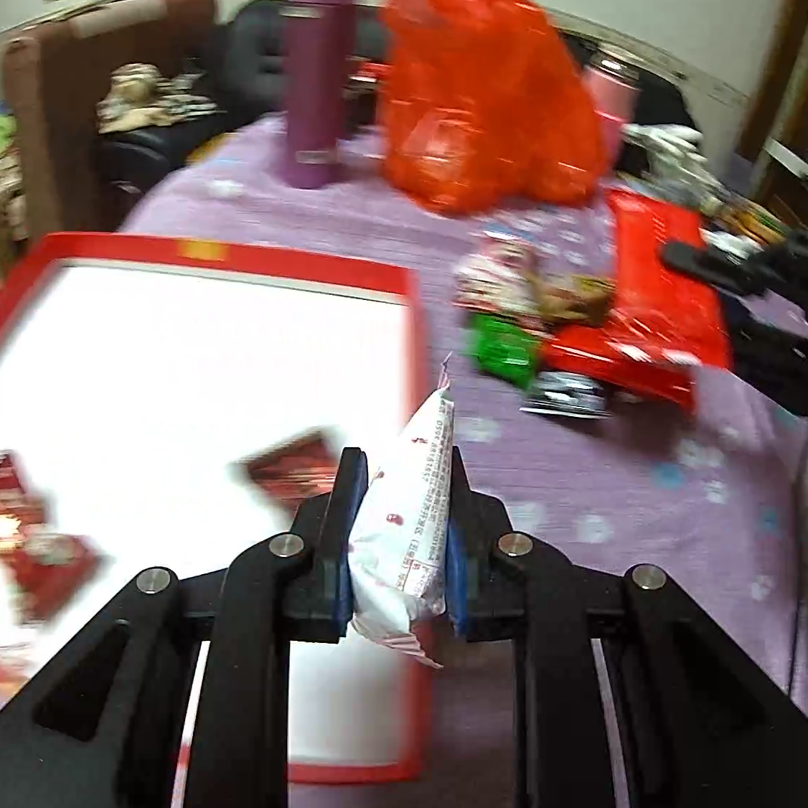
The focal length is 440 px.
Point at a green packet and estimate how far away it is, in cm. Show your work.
Pixel: (504, 346)
Endpoints: (468, 336), (537, 365)
Span in pixels = √((537 − 468)² + (365 − 336)²) = 75 px
Actual span ≈ 4.6 cm
Distance = focal length × actual span ÷ span in pixels = 440 × 4.6 ÷ 75 = 27.0 cm
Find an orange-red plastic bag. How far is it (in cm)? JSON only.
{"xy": [478, 91], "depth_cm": 34.9}
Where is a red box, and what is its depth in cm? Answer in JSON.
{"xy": [220, 252], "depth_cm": 26.2}
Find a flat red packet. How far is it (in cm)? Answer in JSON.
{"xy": [658, 292], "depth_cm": 18.2}
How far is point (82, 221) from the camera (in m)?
1.116
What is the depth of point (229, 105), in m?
1.351
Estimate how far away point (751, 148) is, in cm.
130.1
